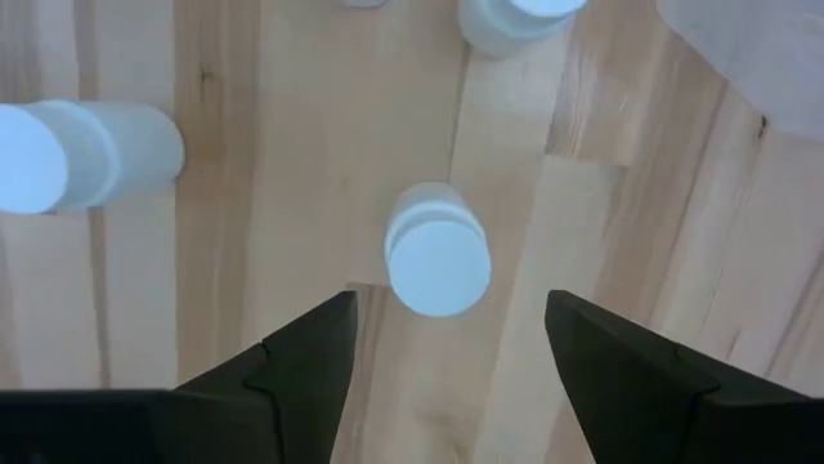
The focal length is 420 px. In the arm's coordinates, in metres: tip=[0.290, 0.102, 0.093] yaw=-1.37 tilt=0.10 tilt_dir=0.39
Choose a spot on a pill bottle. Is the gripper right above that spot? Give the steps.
Pill bottle: at (438, 251)
Going straight down, the gripper lands at: (447, 263)
Gap right in the image ≈ -0.003 m
Gap up in the image ≈ 0.004 m
Image right, in the arm's axes = (cos(yaw), sin(yaw)) = (cos(-1.37), sin(-1.37)) = (0.199, -0.980)
Image up, in the arm's axes = (-sin(yaw), cos(yaw)) = (0.980, 0.199)
Move = gap right * image right + gap up * image up = -0.003 * (0.199, -0.980) + 0.004 * (0.980, 0.199) = (0.003, 0.004) m
Target = tip + move = (0.290, 0.102) + (0.003, 0.004) = (0.293, 0.106) m
Distance to move = sqrt(0.003^2 + 0.004^2) = 0.005 m
Lined up (within 0.02 m)? 0.005 < 0.02, so yes
